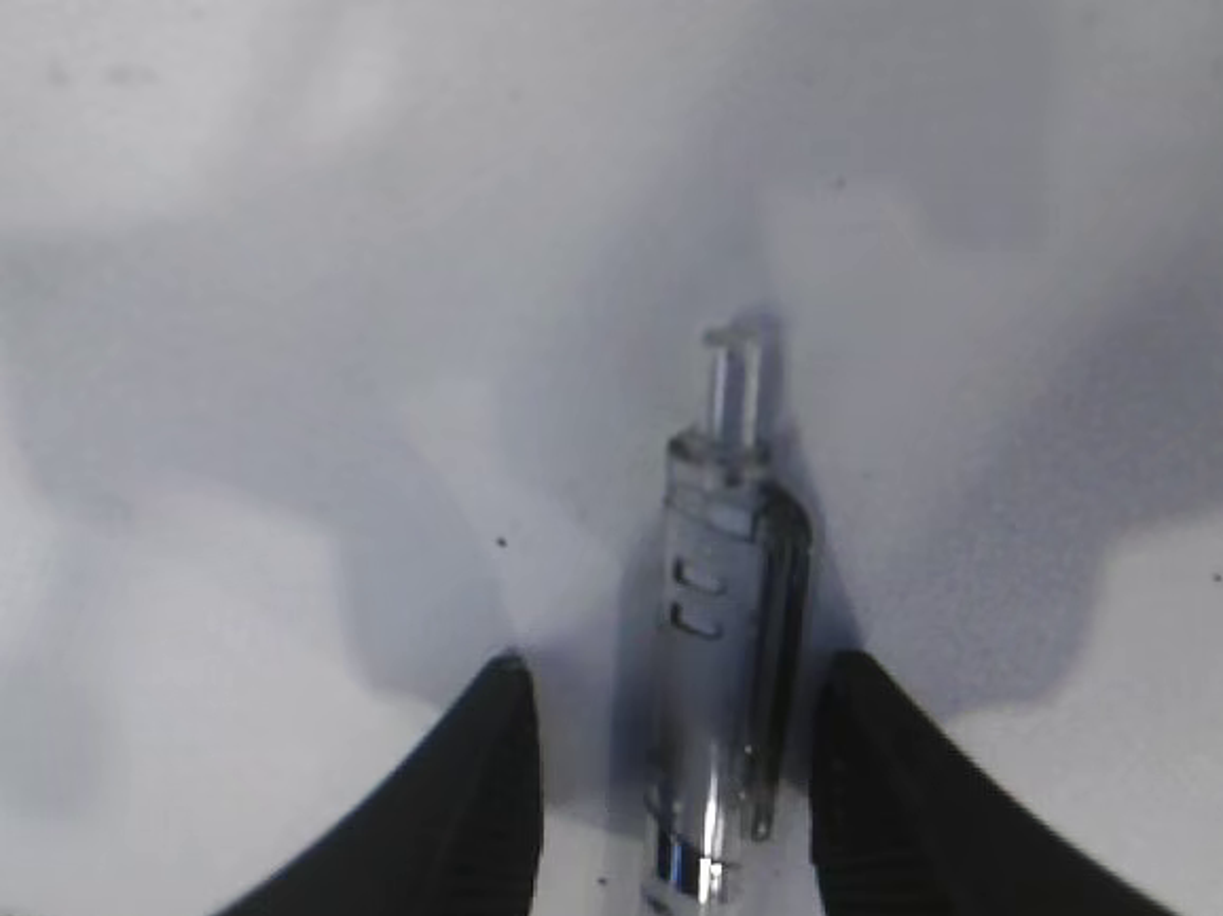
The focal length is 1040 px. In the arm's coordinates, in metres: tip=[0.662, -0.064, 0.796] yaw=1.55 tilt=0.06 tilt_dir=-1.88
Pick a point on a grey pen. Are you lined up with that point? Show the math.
Grey pen: at (735, 534)
Where the gripper would land: (670, 685)
Offset right in the image ≈ 0.007 m
Offset up in the image ≈ 0.023 m
Image right, in the arm's axes = (cos(yaw), sin(yaw)) = (cos(1.55), sin(1.55)) = (0.021, 1.000)
Image up, in the arm's axes = (-sin(yaw), cos(yaw)) = (-1.000, 0.021)
Move = offset right · image right + offset up · image up = 0.007 · (0.021, 1.000) + 0.023 · (-1.000, 0.021) = (-0.023, 0.007) m
New position = tip + move = (0.662, -0.064) + (-0.023, 0.007) = (0.639, -0.057) m
Distance to move = √((-0.023)² + 0.007²) = 0.024 m
Lined up (within 0.02 m)? 0.024 ≥ 0.02, so no
